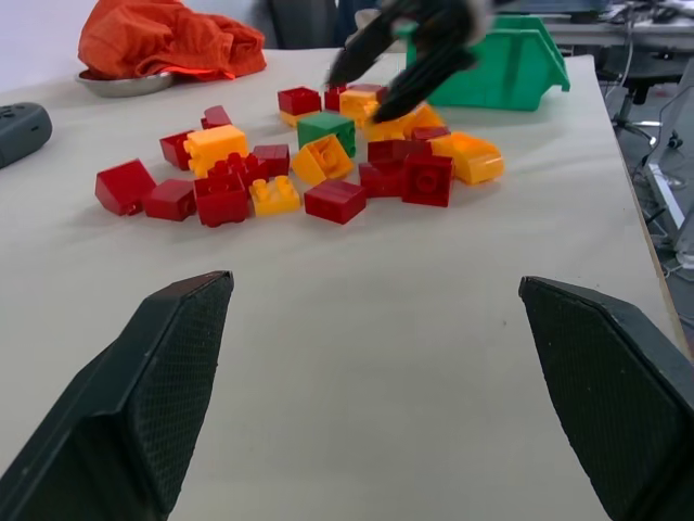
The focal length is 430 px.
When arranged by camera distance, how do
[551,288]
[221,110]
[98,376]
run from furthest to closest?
[221,110], [551,288], [98,376]

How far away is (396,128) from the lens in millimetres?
392

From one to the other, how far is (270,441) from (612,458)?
11.7 cm

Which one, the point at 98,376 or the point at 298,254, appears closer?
the point at 98,376

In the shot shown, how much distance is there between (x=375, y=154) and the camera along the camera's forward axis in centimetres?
33.8

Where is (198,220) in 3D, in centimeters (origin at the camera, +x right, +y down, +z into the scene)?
(-10.5, -2.9, 30.1)

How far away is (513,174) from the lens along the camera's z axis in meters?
0.34

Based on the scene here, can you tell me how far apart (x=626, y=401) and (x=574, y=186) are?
0.30 m

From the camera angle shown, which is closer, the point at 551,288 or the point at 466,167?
the point at 551,288

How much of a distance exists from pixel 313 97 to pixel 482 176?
0.687ft

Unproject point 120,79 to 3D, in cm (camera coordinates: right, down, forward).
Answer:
(-32.4, -26.1, 60.3)

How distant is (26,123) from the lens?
416 millimetres

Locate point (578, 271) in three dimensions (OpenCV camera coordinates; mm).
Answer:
(129, 5, 237)

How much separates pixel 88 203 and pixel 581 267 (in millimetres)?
352

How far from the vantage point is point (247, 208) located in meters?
0.30

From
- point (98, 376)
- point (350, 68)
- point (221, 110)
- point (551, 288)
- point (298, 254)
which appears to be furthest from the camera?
point (221, 110)

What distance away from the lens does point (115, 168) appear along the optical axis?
0.30 meters

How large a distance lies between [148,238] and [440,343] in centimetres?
20.6

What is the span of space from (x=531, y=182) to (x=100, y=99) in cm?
61.1

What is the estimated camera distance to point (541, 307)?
3.69 inches

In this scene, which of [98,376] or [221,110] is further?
[221,110]

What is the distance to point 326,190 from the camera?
0.971 feet

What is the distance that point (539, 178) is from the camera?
33.3cm
